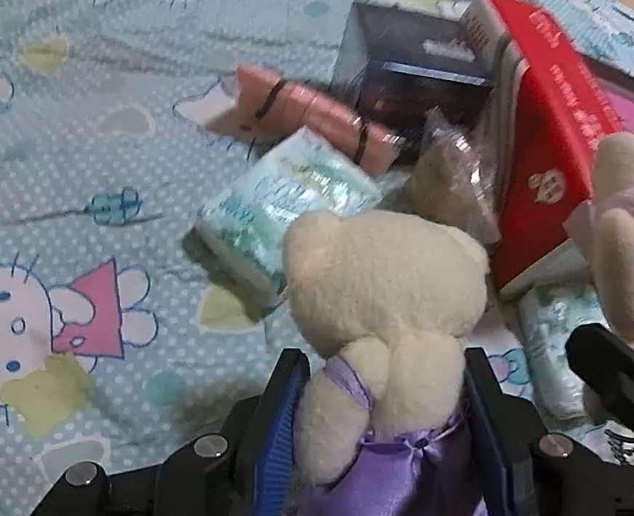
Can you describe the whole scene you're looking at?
I'm looking down at a light blue sheet printed with cartoon cats, with a cream teddy bear in purple between my gripper jaws. Beyond it are a teal and white plastic pack, a pinkish roll with dark bands, a dark box, something in clear wrapping and a red box. Part of another plush toy and another pale pack are on the right.
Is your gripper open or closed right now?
My gripper is open, with its jaws apart on either side of the plush toy.
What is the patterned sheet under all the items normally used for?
It is normally used to cover a bed or mattress.
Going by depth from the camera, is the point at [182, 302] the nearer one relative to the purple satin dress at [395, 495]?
no
